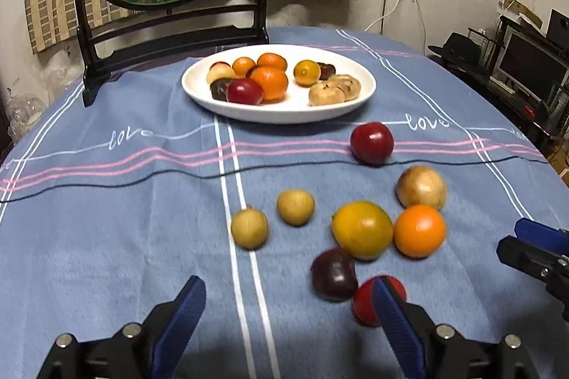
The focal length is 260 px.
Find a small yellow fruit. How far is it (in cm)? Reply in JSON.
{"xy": [295, 205], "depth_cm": 17.9}
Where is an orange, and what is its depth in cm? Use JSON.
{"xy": [419, 232], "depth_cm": 15.8}
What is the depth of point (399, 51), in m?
0.48
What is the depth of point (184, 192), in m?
0.20
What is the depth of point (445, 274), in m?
0.16
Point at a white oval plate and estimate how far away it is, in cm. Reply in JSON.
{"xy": [293, 110], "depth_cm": 22.8}
